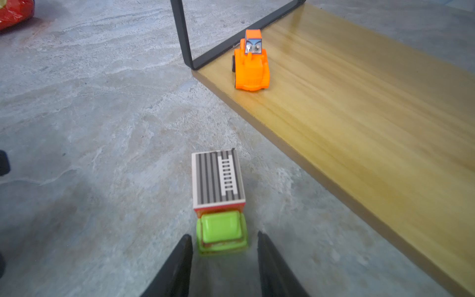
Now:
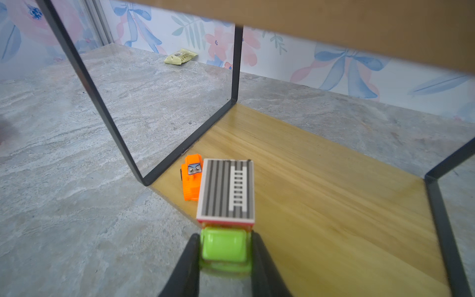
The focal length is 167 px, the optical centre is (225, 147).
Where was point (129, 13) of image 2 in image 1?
out of view
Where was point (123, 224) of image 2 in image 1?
[168, 104]
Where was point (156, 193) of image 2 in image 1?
[202, 83]
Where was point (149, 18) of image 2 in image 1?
out of view
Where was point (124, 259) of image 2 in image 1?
[169, 133]
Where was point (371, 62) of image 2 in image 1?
out of view
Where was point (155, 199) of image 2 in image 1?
[201, 89]
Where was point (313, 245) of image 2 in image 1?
[390, 160]
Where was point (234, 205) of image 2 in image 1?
moved
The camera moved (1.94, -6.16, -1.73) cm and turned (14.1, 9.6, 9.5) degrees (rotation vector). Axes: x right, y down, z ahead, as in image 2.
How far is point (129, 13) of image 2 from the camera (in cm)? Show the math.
Same point in image 1: out of view, so can't triangulate
Depth ≈ 47.8 cm
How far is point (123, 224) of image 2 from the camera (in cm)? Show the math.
Same point in image 1: (168, 104)
Lens distortion: small, but non-square pixels can throw off triangulation
Depth ≈ 17.0 cm
